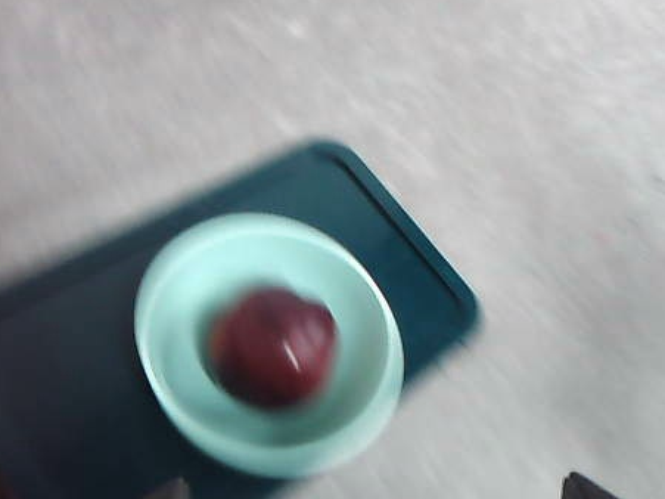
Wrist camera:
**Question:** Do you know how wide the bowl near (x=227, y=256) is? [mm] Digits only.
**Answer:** 121

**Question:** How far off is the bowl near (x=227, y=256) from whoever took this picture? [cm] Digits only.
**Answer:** 34.4

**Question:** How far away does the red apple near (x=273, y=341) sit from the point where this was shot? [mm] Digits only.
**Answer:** 316

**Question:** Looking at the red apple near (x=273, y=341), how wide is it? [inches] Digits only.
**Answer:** 2.5

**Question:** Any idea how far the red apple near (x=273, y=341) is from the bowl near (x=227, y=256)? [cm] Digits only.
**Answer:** 5.9

